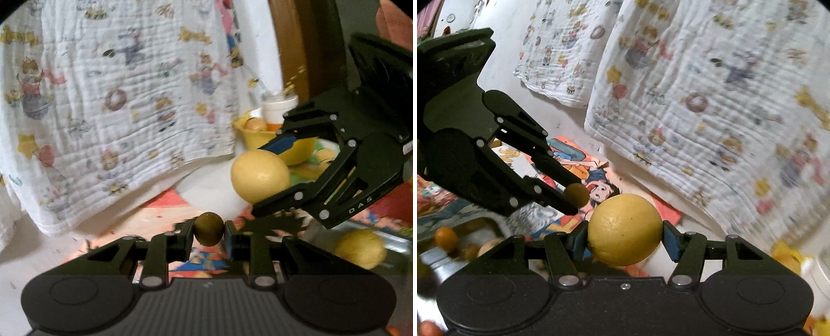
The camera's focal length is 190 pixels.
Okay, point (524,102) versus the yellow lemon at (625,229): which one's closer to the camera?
the yellow lemon at (625,229)
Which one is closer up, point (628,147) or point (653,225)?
Pretty sure it's point (653,225).
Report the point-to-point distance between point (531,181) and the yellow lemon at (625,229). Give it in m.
It's about 0.088 m.
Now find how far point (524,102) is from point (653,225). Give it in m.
Estimated: 0.717 m.
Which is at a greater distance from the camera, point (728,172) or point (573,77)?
Point (573,77).
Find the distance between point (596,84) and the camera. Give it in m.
0.317 m, roughly.
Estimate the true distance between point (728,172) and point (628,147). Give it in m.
It's about 0.176 m.
